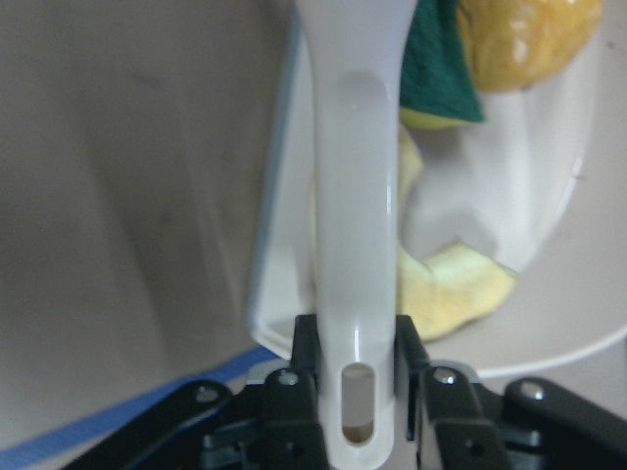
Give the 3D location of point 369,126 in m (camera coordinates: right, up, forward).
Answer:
(0.013, 0.029, 0.125)

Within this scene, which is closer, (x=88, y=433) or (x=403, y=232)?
(x=88, y=433)

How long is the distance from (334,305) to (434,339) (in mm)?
92

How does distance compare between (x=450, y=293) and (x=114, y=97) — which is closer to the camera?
(x=114, y=97)

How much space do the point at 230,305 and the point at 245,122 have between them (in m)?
0.070

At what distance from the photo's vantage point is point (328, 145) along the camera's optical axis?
127 millimetres

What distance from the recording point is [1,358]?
5.75 inches

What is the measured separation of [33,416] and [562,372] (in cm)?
27.9

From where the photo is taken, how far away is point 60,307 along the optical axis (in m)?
0.151

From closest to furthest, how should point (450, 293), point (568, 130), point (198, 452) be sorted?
point (198, 452) < point (450, 293) < point (568, 130)

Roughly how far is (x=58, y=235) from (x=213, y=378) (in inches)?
3.04

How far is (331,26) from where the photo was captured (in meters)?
0.118

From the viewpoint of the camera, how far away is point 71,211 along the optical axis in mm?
148

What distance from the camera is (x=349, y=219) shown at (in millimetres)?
130

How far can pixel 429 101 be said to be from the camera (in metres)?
0.175

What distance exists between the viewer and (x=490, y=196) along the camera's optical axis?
0.231m

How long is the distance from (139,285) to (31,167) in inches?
1.98

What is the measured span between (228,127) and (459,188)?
0.116m

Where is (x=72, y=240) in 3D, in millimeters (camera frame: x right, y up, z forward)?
(-81, -2, 150)

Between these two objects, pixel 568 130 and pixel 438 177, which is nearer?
pixel 438 177

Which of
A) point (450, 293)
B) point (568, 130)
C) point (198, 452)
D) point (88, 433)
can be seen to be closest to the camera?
point (198, 452)

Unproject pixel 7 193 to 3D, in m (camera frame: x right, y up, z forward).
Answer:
(-0.096, 0.012, 0.139)

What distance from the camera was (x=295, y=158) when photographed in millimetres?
179
